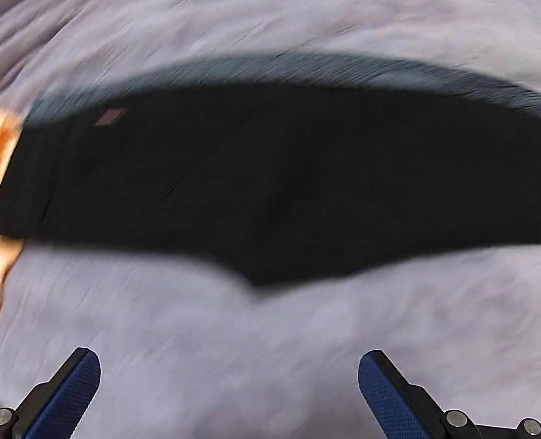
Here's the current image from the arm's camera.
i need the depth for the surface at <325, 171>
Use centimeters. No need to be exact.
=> Approximately 23 cm
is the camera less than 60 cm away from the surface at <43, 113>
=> Yes
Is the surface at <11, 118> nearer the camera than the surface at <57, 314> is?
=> No
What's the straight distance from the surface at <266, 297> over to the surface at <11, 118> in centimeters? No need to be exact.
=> Approximately 41 cm
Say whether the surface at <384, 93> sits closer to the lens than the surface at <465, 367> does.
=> No
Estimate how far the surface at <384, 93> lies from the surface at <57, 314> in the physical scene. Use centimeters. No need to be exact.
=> Approximately 35 cm
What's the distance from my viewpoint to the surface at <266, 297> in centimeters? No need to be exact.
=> Approximately 22 cm
